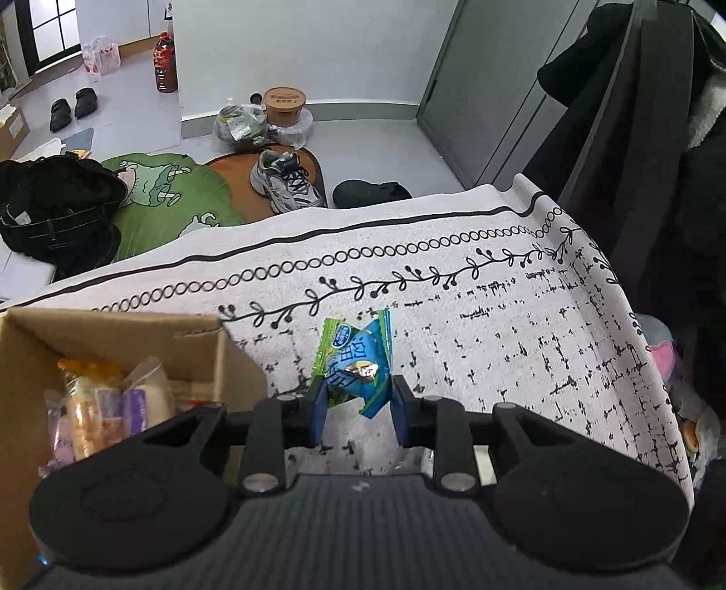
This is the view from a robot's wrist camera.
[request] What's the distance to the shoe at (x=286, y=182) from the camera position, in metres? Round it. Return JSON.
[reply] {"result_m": 0.79}
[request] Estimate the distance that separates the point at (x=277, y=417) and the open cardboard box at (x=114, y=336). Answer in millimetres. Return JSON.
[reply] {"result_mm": 115}
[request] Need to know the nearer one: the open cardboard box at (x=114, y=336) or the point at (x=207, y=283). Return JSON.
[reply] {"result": "open cardboard box at (x=114, y=336)"}
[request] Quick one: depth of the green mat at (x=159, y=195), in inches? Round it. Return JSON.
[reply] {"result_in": 32}
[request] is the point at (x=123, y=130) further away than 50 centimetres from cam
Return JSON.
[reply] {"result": true}
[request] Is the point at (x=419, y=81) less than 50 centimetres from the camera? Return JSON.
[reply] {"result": false}
